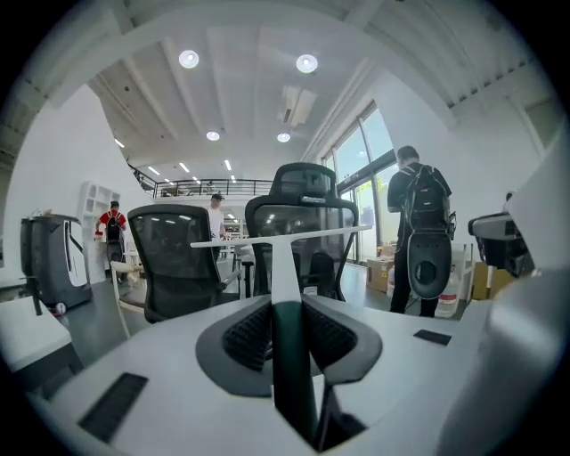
1. How far is the point at (175, 301) from me, looking through this camera? Answer in feet.
1.7 ft
2. Relative to the point at (248, 281), how far back does the point at (275, 148) sit? Answer in feet.
16.7 ft
3. How far into the scene is the point at (382, 155), counting from the camera? Answer in feet.
8.2 ft
4. Tell me which of the point at (367, 177) and the point at (172, 143) sits nearer to the lens.
the point at (367, 177)
5. Camera distance of the point at (215, 174)? Answer in feet.
20.0 ft
6. Determine the distance from the point at (172, 143) to the point at (382, 155). Answer in feet.
27.5 ft
